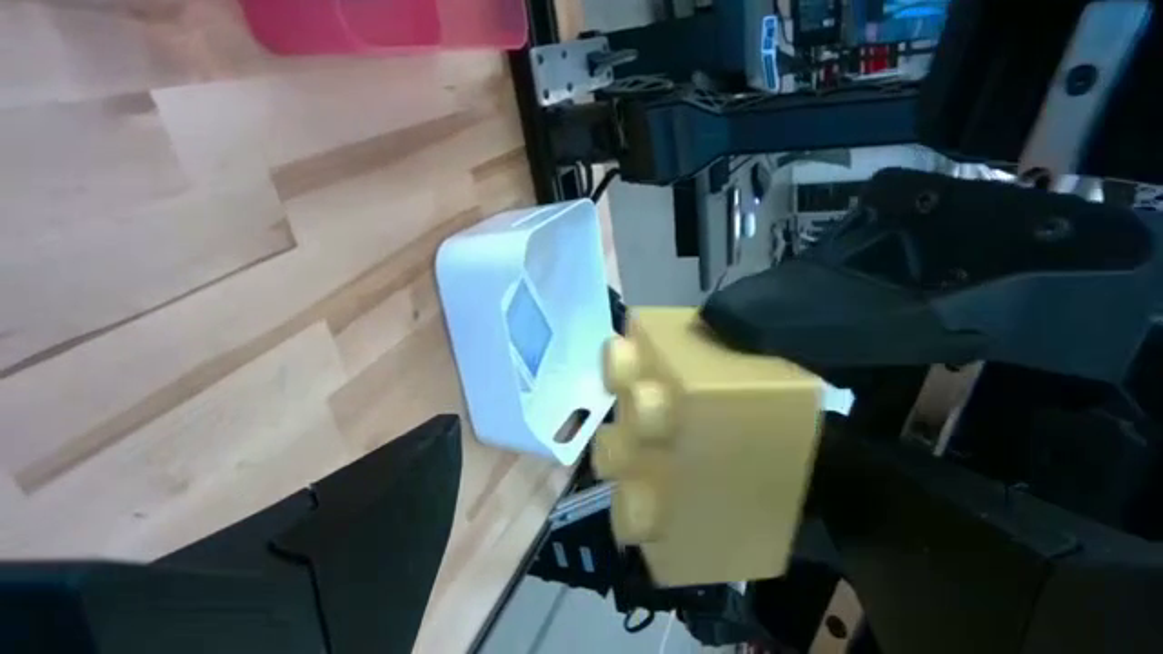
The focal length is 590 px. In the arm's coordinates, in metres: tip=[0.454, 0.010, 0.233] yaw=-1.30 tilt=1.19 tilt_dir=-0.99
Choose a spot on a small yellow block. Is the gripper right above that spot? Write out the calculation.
Small yellow block: pixel (707, 445)
Where the gripper would land: left of the image
Offset right in the image ≈ -0.028 m (as if seen from straight overhead; perspective puts the point's pixel right of the landing spot)
Offset up in the image ≈ 0.007 m
Image right, in the arm's axes = (cos(yaw), sin(yaw)) = (cos(-1.30), sin(-1.30)) = (0.267, -0.964)
Image up, in the arm's axes = (-sin(yaw), cos(yaw)) = (0.964, 0.267)
Move = offset right * image right + offset up * image up = -0.028 * (0.267, -0.964) + 0.007 * (0.964, 0.267) = (-0.001, 0.029) m
New position = tip + move = (0.454, 0.010) + (-0.001, 0.029) = (0.453, 0.039) m
Distance to move = sqrt((-0.001)^2 + 0.029^2) = 0.029 m
Lined up (within 0.02 m)? 0.029 >= 0.02, so no
